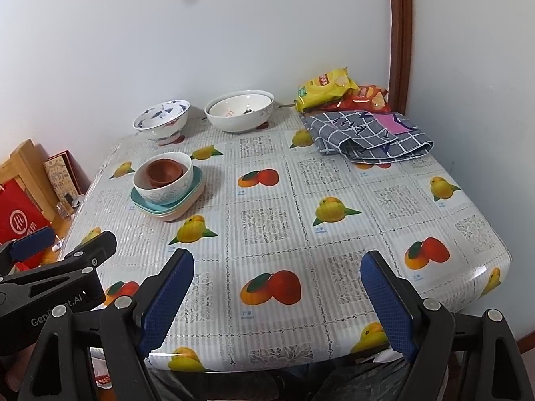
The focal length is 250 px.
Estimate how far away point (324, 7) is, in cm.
59.2
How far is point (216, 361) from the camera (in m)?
0.249
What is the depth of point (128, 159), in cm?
62.5
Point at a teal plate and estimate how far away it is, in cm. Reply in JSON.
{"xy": [156, 210], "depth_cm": 41.5}
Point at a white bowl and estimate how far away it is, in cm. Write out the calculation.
Position in the image: (247, 117)
Edges: (207, 118), (274, 104)
Apparent size = √((274 - 207)² + (118 - 104)²) = 68 px
True size ≈ 17.7 cm
Distance = focal length × true size / apparent size = 250 × 17.7 / 68 = 65.1 cm
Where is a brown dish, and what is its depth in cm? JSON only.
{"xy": [162, 172], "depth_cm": 46.0}
